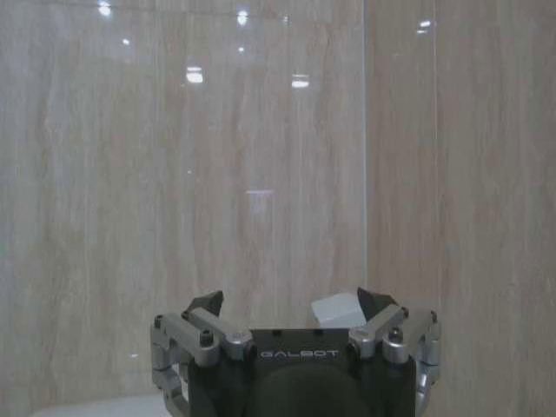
what depth is the spot at pixel column 243, row 79 at
(1) 15.2 inches
(2) 24.5 inches
(3) 9.4 inches
Answer:
(2) 24.5 inches
With the spot at pixel column 531, row 47 as zero, what's the depth of the spot at pixel column 347, row 304?
(1) 22.5 inches
(2) 47.5 inches
(3) 10.7 inches
(4) 5.1 inches
Answer:
(3) 10.7 inches
I want to know how far the spot at pixel column 67, row 325 is from the camera.
(1) 3.3 inches
(2) 6.3 inches
(3) 22.6 inches
(4) 11.9 inches
Answer:
(3) 22.6 inches
